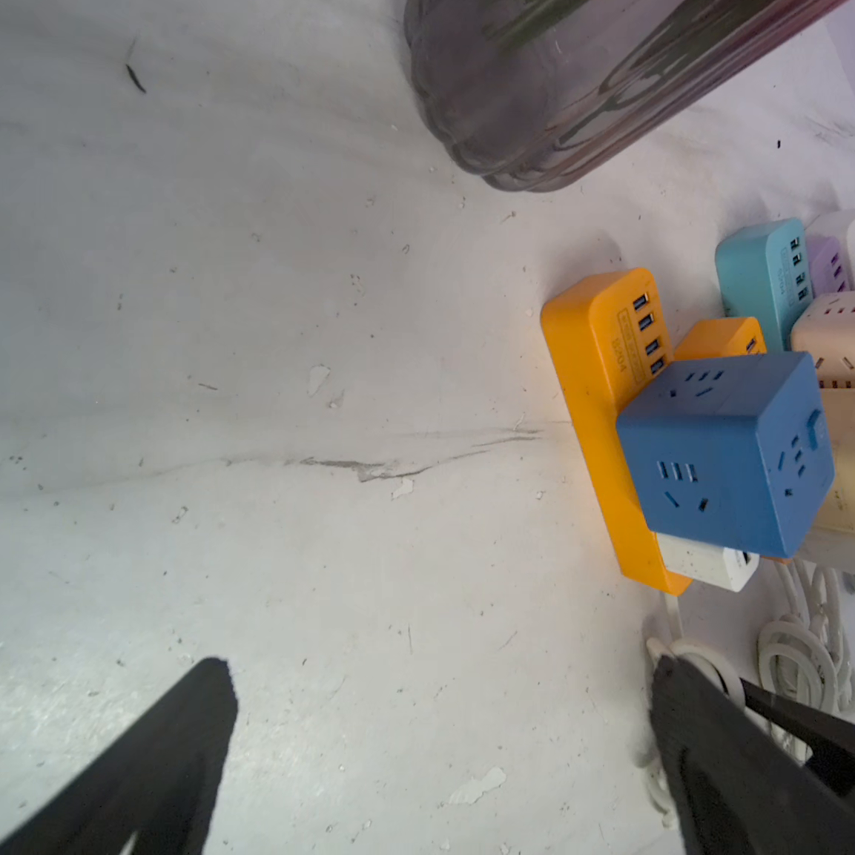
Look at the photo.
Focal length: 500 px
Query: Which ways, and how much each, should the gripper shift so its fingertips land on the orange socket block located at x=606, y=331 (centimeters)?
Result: right 6.9, up 1.4 and forward 15.2
